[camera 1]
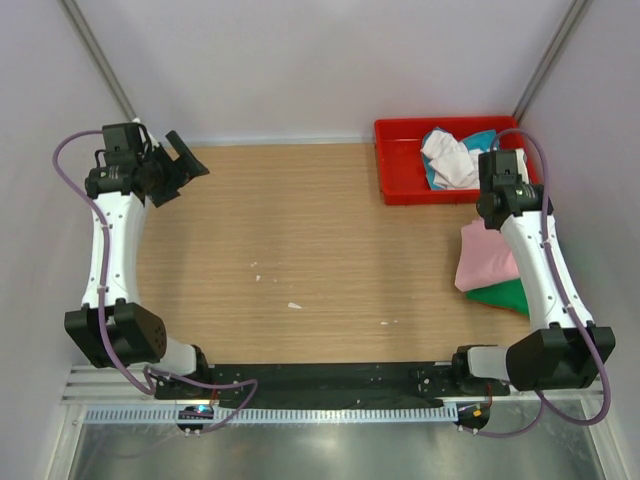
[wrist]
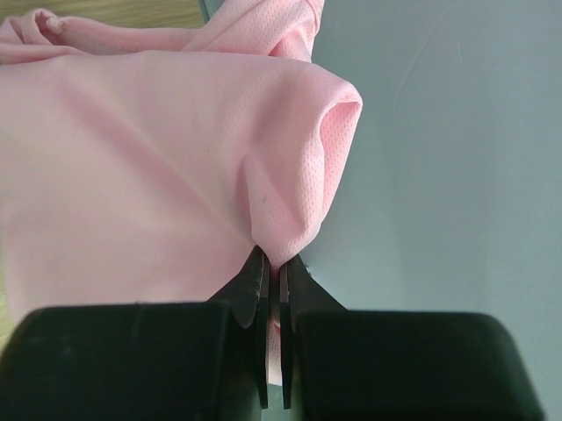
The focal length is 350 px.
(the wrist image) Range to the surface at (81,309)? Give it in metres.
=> About 0.035 m.
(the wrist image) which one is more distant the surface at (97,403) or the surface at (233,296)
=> The surface at (233,296).
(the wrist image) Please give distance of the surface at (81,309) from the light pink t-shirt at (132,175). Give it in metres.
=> About 0.188 m.
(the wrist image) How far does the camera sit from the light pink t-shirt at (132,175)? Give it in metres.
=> About 0.206 m.
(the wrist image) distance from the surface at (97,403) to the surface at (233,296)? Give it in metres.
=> About 0.058 m.
